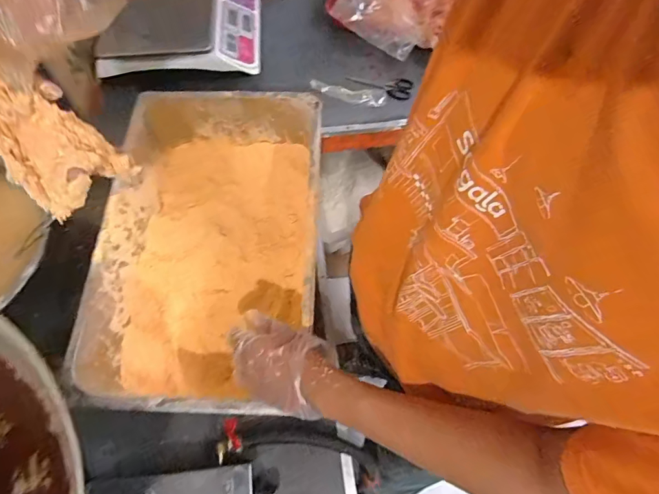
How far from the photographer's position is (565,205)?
24.6 cm

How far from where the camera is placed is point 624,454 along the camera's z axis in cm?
28.8

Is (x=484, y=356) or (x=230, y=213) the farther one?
(x=230, y=213)

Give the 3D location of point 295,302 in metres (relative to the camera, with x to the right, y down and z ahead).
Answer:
(-0.056, 0.092, 0.717)

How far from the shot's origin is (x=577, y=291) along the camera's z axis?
25.1cm

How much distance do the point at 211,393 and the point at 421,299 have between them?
0.410 m

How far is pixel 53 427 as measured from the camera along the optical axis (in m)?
0.456

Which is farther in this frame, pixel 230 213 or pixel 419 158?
pixel 230 213

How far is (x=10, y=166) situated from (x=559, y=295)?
44.2 centimetres

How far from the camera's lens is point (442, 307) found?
0.405 m

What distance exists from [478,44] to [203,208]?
0.639m

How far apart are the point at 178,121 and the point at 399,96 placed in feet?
1.567

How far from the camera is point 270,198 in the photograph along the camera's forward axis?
831 mm

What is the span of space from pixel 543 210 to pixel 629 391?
11.7 centimetres

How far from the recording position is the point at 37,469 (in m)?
0.437

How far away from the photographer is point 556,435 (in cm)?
40.2

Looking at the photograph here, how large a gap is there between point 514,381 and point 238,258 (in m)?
0.518

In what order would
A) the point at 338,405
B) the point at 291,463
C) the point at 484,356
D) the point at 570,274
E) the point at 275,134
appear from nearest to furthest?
the point at 570,274 < the point at 484,356 < the point at 338,405 < the point at 291,463 < the point at 275,134

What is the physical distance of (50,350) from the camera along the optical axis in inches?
28.32

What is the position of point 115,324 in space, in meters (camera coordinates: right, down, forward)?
(-0.331, 0.121, 0.669)

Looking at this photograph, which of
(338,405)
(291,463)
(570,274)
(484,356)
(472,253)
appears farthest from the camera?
(291,463)

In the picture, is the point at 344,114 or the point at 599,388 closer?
the point at 599,388

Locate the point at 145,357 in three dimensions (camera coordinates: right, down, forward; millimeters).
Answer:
(-297, 179, 697)
